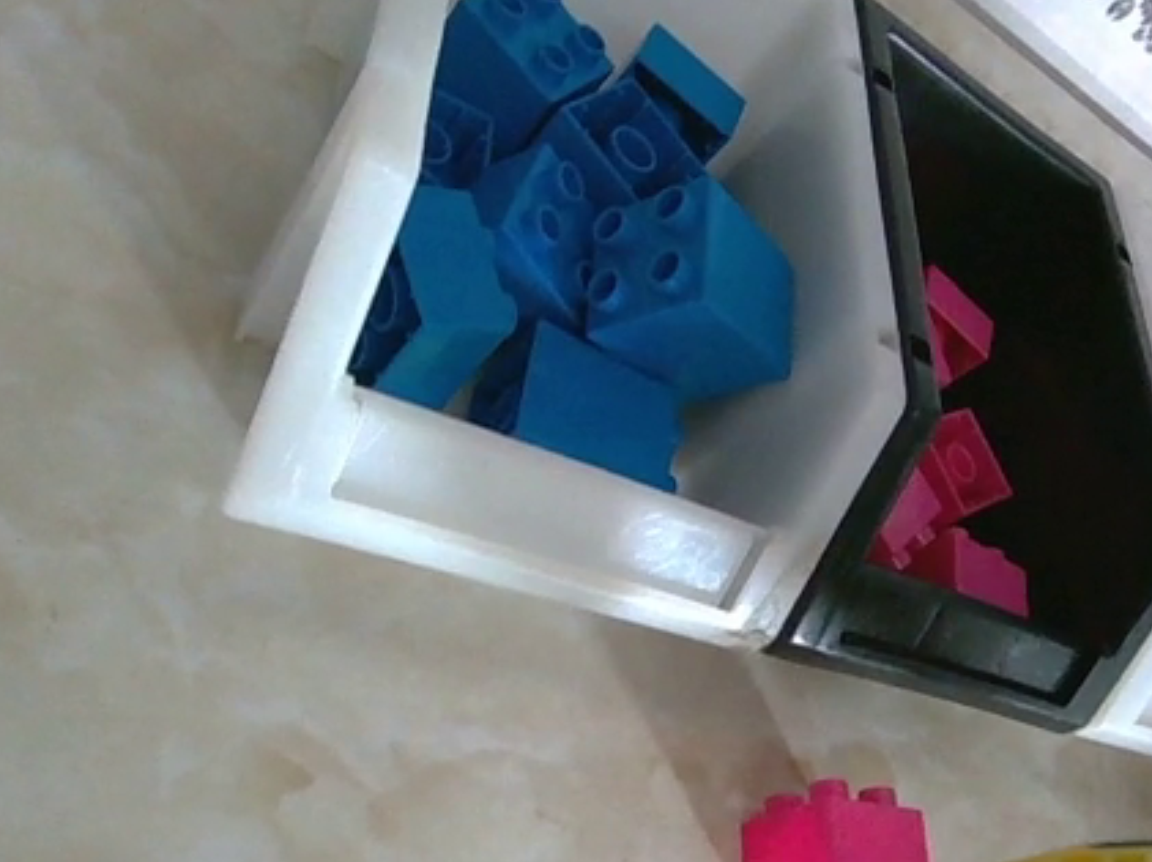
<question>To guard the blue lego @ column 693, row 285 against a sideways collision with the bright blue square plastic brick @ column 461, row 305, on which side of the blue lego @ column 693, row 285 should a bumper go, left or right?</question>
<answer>left</answer>
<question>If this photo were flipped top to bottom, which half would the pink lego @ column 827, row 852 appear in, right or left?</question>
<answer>right</answer>
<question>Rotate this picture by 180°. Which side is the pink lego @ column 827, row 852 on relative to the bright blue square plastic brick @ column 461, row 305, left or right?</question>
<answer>left</answer>
